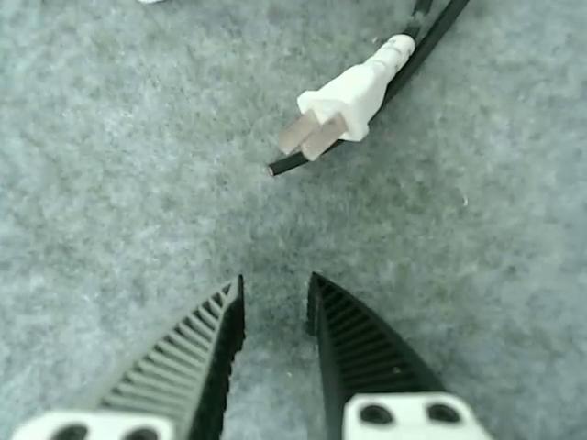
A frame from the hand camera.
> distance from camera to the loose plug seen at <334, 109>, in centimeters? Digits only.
10.6
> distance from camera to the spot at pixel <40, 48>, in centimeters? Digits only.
12.0
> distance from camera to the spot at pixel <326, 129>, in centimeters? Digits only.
10.5
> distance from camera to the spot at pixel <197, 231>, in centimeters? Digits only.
11.9
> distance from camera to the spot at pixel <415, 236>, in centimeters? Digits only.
12.1
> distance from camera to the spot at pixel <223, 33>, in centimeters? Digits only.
12.1
